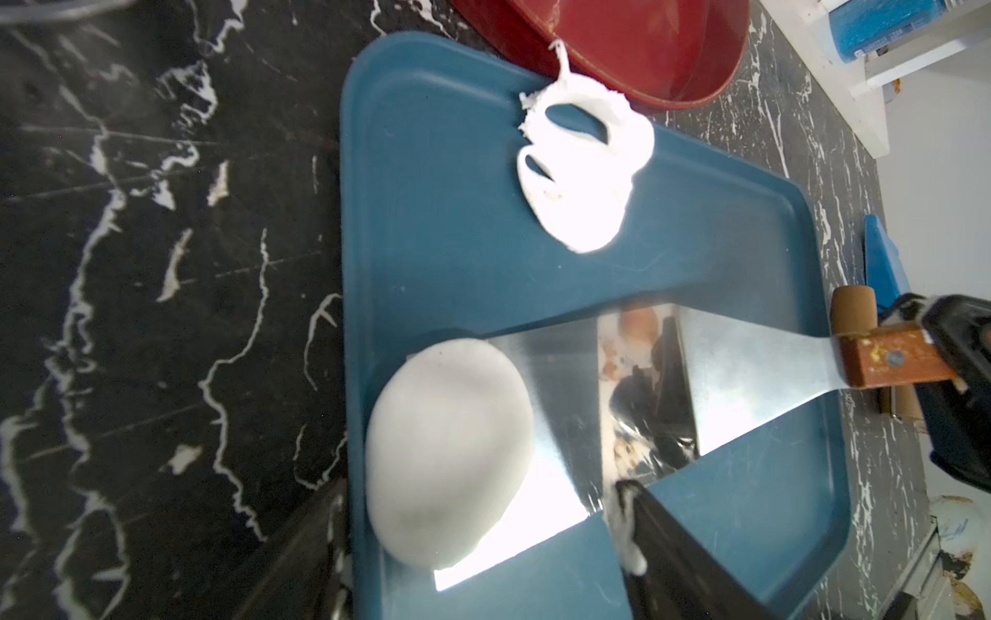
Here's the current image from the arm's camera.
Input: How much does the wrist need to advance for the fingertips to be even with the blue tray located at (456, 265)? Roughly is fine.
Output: About 58mm
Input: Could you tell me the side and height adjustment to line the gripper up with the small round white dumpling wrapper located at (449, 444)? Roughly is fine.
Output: Left 12mm, up 1mm
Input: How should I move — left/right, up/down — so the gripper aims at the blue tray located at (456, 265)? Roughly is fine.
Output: Left 11mm, up 41mm
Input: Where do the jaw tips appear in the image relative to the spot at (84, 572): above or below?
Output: Above
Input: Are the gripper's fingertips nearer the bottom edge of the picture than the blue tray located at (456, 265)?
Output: Yes
